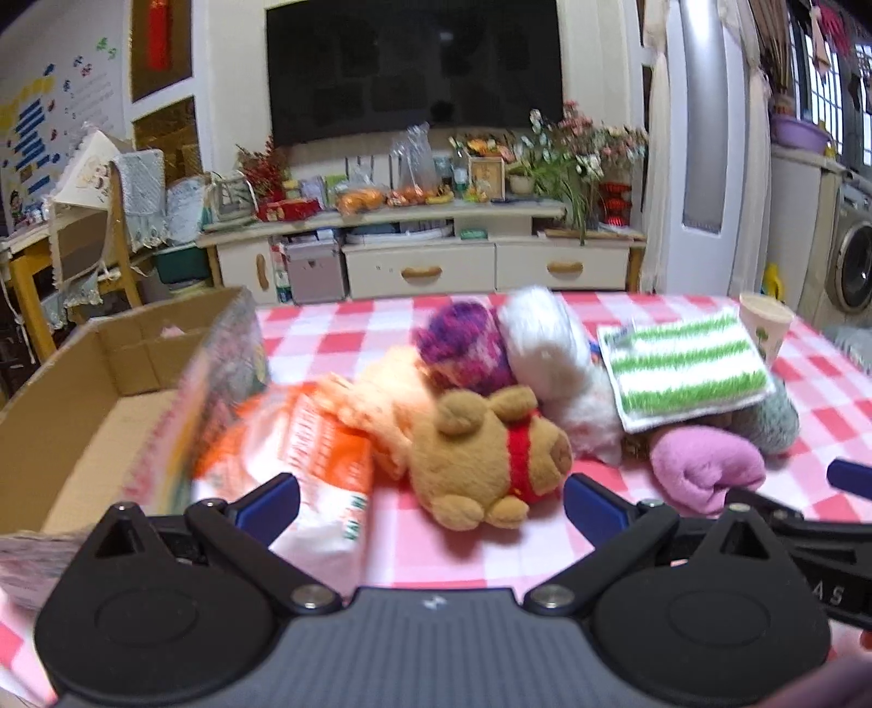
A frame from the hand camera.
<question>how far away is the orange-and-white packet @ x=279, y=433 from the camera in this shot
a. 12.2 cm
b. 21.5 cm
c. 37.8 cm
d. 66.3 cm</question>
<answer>b</answer>
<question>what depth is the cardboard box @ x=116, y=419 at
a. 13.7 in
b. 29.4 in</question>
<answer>a</answer>
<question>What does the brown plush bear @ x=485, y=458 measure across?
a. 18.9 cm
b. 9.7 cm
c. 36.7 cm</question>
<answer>b</answer>
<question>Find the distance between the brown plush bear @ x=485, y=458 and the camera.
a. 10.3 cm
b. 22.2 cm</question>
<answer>b</answer>
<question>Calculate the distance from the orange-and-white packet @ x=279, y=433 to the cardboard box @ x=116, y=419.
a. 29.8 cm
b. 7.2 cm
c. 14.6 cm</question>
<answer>a</answer>
